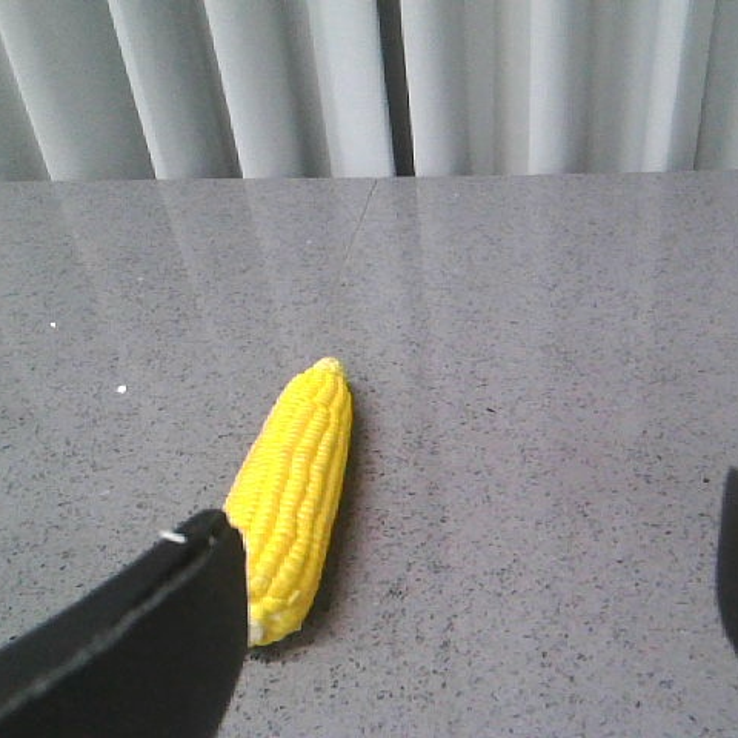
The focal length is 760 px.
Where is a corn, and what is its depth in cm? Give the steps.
Position in the image: (295, 495)
Opposite edges: (230, 488), (336, 514)
Size in the image = sqrt((336 - 230)^2 + (514 - 488)^2) = 109 px
Actual size: about 4.9 cm
Distance = focal length * actual size / size in the image = 760 * 4.9 / 109 = 34.2 cm
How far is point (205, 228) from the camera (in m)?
0.666
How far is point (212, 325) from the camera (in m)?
0.535
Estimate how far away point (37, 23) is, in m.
0.691
